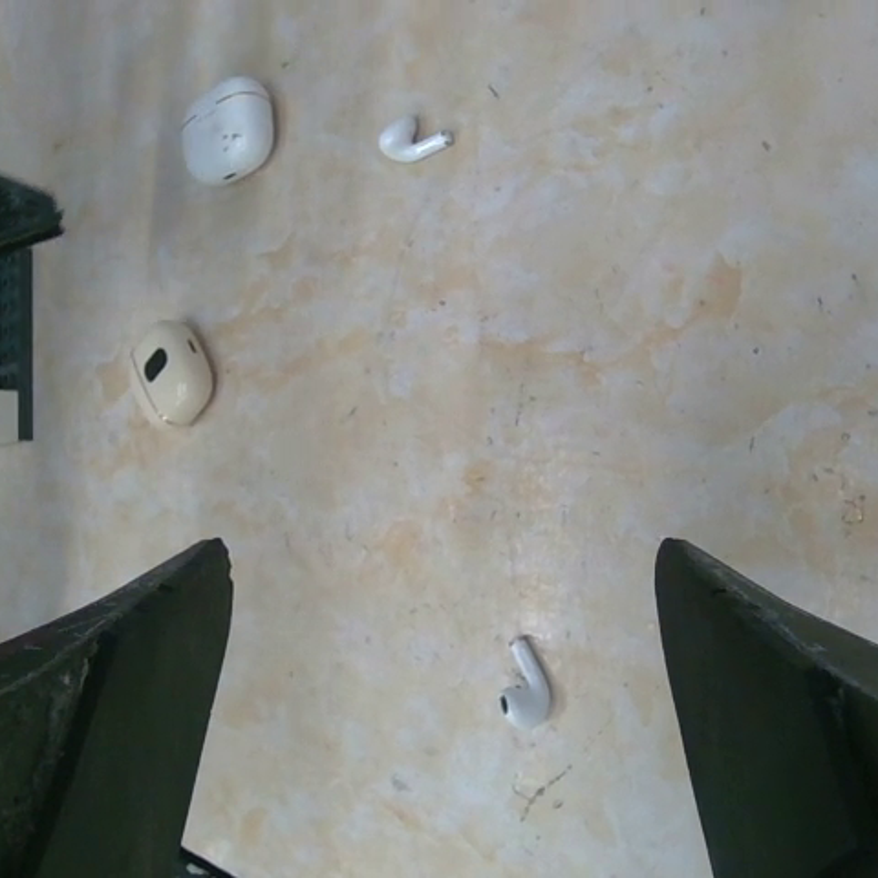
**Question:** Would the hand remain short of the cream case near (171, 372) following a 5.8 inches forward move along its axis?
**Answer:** yes

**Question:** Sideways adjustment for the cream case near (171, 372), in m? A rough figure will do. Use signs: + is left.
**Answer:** 0.14

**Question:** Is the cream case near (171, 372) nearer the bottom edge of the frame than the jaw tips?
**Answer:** no

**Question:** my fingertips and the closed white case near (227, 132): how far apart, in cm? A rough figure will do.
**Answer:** 30

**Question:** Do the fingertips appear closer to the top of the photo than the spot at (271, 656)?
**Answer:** yes

